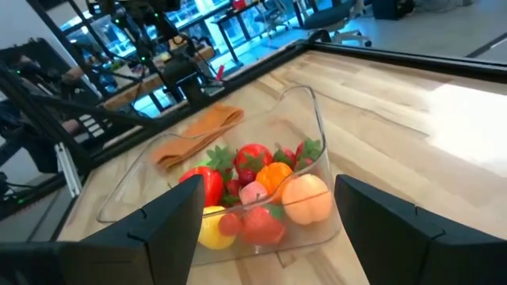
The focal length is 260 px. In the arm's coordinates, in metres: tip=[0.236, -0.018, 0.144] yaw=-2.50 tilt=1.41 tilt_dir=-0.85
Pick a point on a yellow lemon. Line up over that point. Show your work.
Yellow lemon: at (211, 240)
Going straight down, the gripper lands: below the image
Error right in the image ~ -0.110 m
Error up in the image ~ 0.091 m
Image right, in the arm's axes = (cos(yaw), sin(yaw)) = (cos(-2.50), sin(-2.50)) = (-0.801, -0.598)
Image up, in the arm's axes = (-sin(yaw), cos(yaw)) = (0.598, -0.801)
Move = error right * image right + error up * image up = -0.110 * (-0.801, -0.598) + 0.091 * (0.598, -0.801) = (0.143, -0.007) m
Target = tip + move = (0.236, -0.018) + (0.143, -0.007) = (0.379, -0.025) m
Length of the move = sqrt(0.143**2 + (-0.007)**2) = 0.143 m
Lined up to begin with (within 0.02 m)? 0.143 >= 0.02, so no
